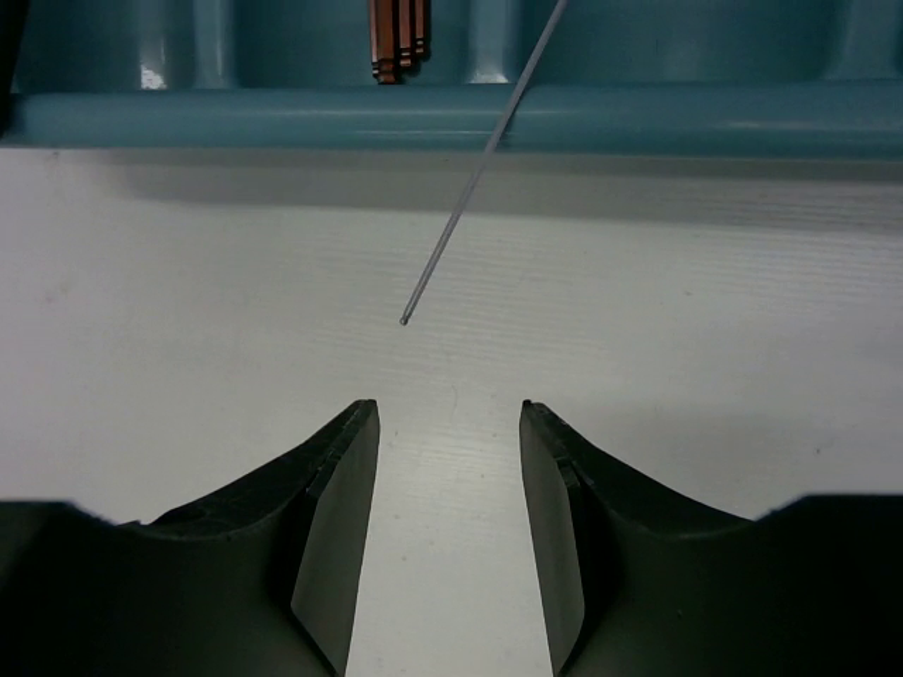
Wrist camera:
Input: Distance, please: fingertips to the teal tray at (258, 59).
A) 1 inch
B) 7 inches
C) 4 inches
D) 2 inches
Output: B)
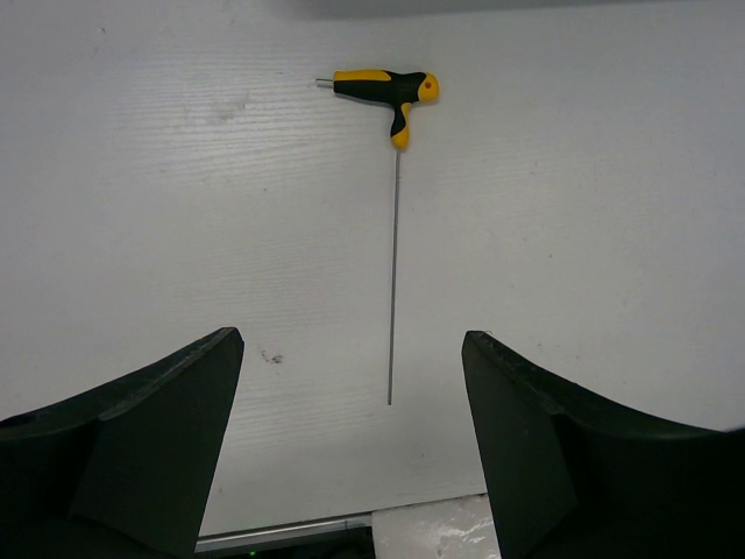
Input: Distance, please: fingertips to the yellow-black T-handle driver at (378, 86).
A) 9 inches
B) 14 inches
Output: A)
